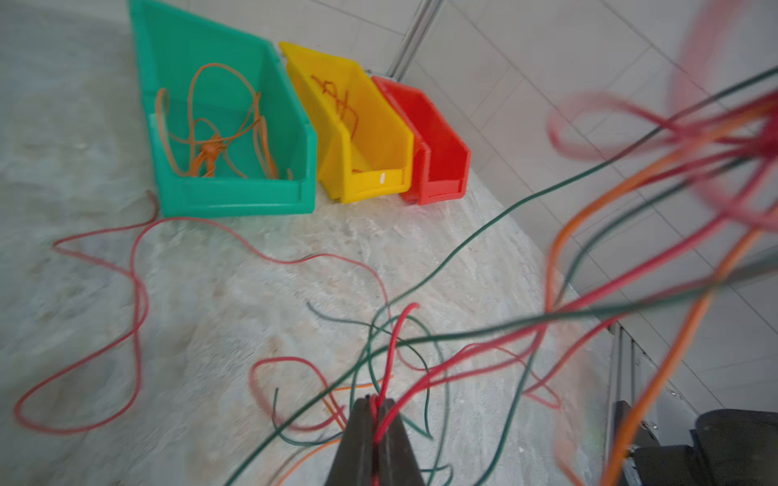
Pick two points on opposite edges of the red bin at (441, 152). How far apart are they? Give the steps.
Physical size ≈ 18.5 cm
Opposite edges: (414, 88), (442, 200)
Size in the image = √((442 - 414)² + (200 - 88)²) = 115 px
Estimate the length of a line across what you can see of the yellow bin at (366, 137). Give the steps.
Physical size ≈ 18.3 cm
Opposite edges: (336, 57), (376, 196)
Size in the image = √((376 - 336)² + (196 - 57)²) = 145 px
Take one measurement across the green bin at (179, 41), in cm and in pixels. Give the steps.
Physical size ≈ 18.0 cm
Opposite edges: (216, 23), (242, 215)
Size in the image = √((242 - 216)² + (215 - 23)²) = 194 px
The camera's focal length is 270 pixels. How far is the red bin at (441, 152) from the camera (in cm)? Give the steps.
Depth = focal length · physical size / size in the image = 270 · 18.5 / 115 = 43.4 cm
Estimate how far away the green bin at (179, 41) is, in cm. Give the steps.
Depth = focal length · physical size / size in the image = 270 · 18.0 / 194 = 25.1 cm
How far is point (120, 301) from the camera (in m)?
0.179
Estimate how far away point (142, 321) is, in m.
0.180
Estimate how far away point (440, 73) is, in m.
0.624
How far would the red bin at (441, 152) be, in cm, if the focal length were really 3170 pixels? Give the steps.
Depth = focal length · physical size / size in the image = 3170 · 18.5 / 115 = 510.0 cm
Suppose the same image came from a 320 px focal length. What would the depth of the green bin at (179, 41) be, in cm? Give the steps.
Depth = focal length · physical size / size in the image = 320 · 18.0 / 194 = 29.7 cm
